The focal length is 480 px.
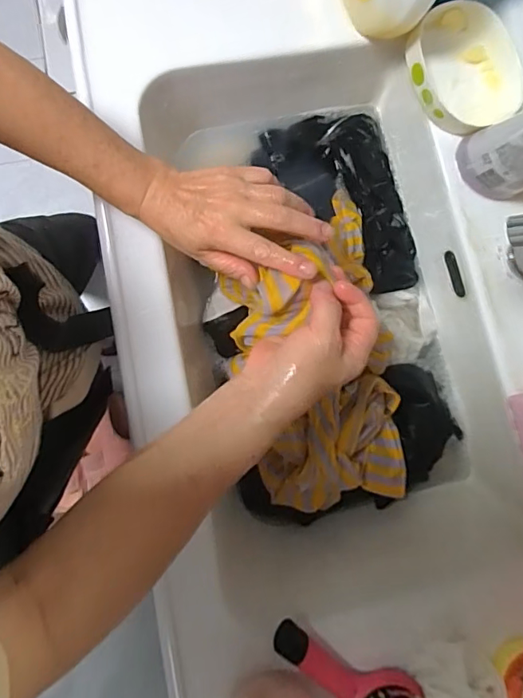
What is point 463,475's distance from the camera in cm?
62.8

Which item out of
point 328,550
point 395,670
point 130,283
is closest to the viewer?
point 130,283

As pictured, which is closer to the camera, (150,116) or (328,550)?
(150,116)

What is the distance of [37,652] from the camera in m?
0.314

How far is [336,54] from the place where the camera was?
18.70 inches

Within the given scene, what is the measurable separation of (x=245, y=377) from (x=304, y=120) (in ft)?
1.226

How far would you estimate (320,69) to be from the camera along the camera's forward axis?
49.2 cm

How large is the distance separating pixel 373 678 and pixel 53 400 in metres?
0.359

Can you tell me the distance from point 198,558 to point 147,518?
27.7 cm

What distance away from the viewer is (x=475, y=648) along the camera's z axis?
1.717 feet

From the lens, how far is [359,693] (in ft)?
1.640

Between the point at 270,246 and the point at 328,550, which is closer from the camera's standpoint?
the point at 270,246

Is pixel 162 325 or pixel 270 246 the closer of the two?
pixel 270 246

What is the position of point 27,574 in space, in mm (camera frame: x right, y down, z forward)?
(-147, 129, 334)

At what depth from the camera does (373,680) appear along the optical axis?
50.6cm

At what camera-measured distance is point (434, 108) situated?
476 millimetres

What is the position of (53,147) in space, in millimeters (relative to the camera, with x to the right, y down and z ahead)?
(-161, -157, 331)

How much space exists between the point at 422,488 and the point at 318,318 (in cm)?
35.2

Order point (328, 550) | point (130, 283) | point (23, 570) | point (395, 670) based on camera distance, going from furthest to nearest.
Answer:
point (328, 550) → point (395, 670) → point (130, 283) → point (23, 570)

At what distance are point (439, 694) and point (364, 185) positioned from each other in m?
0.485

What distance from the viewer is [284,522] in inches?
23.67

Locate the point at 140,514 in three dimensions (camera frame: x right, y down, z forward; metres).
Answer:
(-0.080, 0.096, 0.343)

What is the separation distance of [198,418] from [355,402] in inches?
8.76
